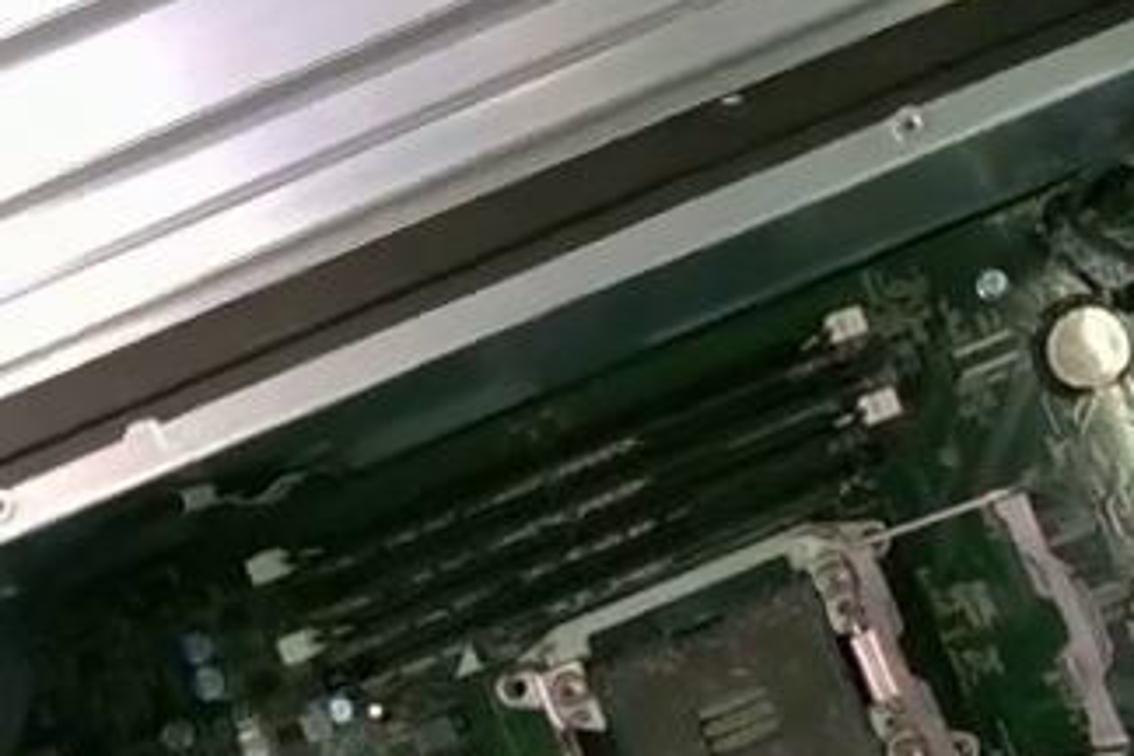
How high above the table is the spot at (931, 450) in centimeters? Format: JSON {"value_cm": 1.8}
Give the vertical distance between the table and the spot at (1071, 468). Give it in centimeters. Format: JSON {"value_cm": 1.7}
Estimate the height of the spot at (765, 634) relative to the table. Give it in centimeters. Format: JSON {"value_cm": 2.0}
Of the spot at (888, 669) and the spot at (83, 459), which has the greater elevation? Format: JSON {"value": "spot at (83, 459)"}
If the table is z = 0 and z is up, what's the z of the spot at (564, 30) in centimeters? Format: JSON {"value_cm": 0.0}
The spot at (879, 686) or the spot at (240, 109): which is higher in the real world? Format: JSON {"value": "spot at (879, 686)"}
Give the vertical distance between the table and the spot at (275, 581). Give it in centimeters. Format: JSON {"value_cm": 3.3}
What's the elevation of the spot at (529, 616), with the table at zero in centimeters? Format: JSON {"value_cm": 1.9}
